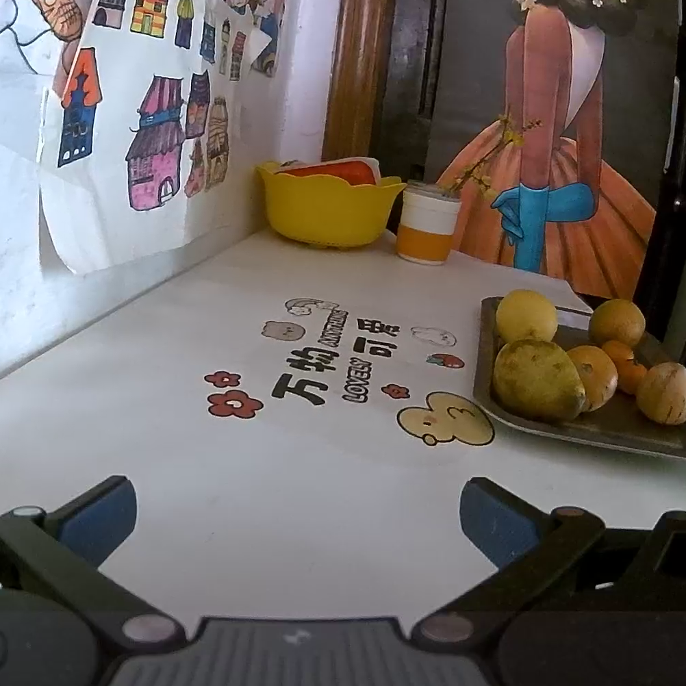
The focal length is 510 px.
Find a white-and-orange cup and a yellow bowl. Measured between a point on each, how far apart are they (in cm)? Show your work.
White-and-orange cup: at (428, 218), depth ≈ 65.2 cm
Yellow bowl: at (326, 211), depth ≈ 62.6 cm
Offset across the image ≈ 14.0 cm
Depth offset = 65.2 - 62.6 = 2.6 cm
Straight-line distance = sqrt(offset across the image^2 + depth offset^2) = sqrt(14.0^2 + 2.6^2) = 14.2 cm
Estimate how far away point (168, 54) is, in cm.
34.4
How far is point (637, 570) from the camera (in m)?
0.06
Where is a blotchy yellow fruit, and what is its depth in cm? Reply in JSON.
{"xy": [527, 313], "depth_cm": 39.7}
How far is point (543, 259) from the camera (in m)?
1.04
